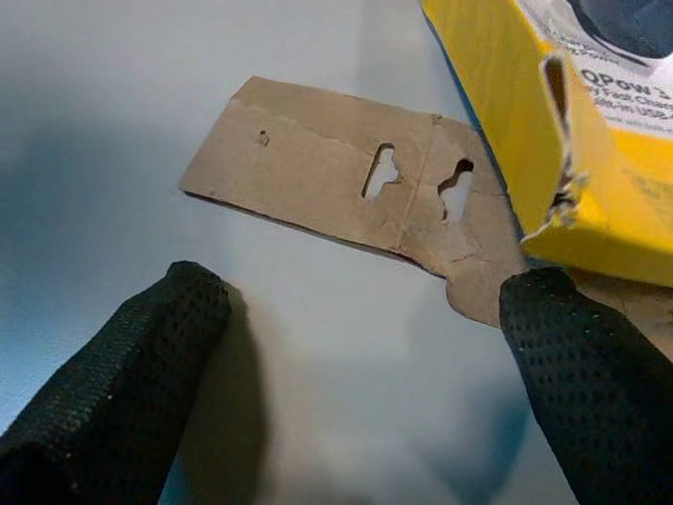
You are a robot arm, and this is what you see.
Work out how far the surface at (461, 196) is from the camera's viewpoint. Answer in cm.
Answer:
11.9 centimetres
Where along the depth axis is the surface at (570, 379), counting from the camera, in cm?
Answer:
7.1 centimetres
Camera distance of the surface at (342, 306), in cm?
Answer:
10.2 centimetres
Please compute the straight-line distance between the surface at (68, 437) and the surface at (435, 179). Answer in cm.
Answer:
10.1 centimetres
quick q: the surface at (435, 179) under 20 centimetres from the cam?
Answer:
yes
